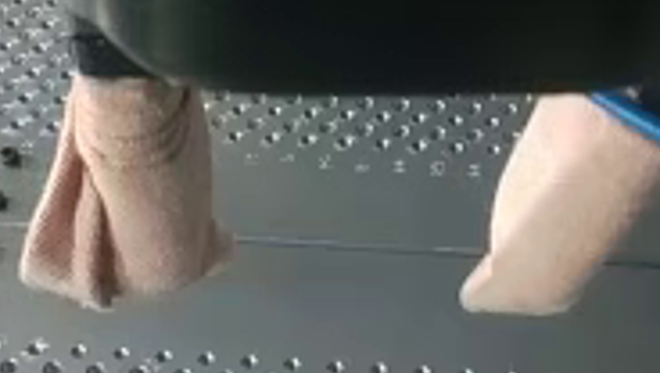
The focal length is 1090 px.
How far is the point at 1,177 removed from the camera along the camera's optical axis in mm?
565

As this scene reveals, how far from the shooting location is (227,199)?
1.839ft

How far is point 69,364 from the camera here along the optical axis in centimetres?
49.6

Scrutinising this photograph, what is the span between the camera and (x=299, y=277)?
1.740 ft

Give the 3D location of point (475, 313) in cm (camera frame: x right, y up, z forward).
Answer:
(6.9, -6.1, 51.9)

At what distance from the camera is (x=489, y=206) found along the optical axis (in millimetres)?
563

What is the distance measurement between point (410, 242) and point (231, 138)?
0.381 feet

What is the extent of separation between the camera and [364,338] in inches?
20.06

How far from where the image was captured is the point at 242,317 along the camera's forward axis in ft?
1.690

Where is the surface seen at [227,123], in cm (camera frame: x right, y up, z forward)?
(-5.6, 3.4, 59.5)

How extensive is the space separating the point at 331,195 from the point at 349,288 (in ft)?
0.192

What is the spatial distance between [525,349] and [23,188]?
26.6cm

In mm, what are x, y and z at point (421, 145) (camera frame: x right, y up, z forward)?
(49, 22, 589)

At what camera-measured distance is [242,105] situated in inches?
23.79

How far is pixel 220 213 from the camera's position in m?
0.554
